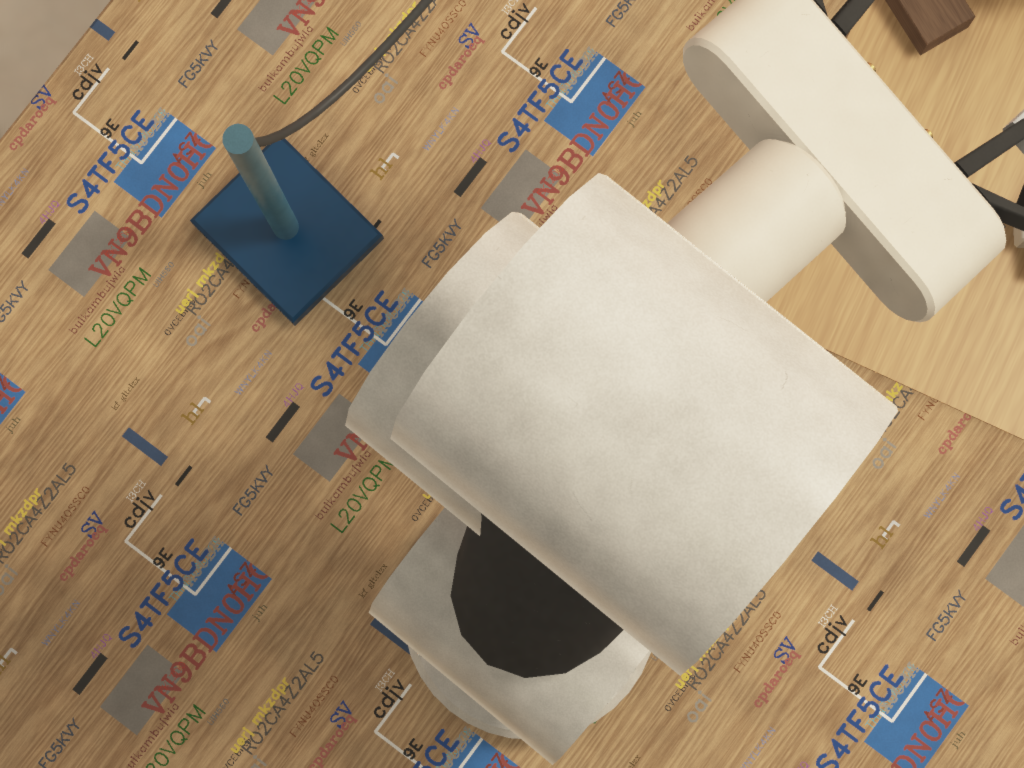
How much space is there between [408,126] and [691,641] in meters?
0.659

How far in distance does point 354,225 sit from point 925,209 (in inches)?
17.22

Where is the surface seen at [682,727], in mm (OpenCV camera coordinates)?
(91, 184, 1198)

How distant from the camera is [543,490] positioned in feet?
2.055

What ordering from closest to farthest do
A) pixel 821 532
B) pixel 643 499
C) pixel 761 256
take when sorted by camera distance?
pixel 643 499 < pixel 761 256 < pixel 821 532

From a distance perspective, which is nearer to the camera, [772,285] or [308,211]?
[772,285]

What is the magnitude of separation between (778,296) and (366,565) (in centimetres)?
26.8

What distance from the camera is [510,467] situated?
0.628m

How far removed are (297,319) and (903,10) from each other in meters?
0.372

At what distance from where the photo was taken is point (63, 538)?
1.214 meters

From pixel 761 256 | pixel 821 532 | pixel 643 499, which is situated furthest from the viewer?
pixel 821 532

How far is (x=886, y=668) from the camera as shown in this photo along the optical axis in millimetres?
1201

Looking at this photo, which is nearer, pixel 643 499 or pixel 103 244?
pixel 643 499

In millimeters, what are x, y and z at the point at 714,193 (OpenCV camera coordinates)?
(76, -72, 842)

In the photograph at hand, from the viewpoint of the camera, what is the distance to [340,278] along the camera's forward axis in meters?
1.222

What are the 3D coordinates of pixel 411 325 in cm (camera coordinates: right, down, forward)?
(-3.5, -2.0, 77.5)

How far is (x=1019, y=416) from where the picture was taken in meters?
1.216

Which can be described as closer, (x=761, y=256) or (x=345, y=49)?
(x=761, y=256)

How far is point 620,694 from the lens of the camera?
3.829ft

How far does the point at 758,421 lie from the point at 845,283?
2.055ft

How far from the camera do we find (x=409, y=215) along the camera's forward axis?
123.5 cm

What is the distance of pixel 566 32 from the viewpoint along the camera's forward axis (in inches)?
49.12

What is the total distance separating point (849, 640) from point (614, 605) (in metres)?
0.586
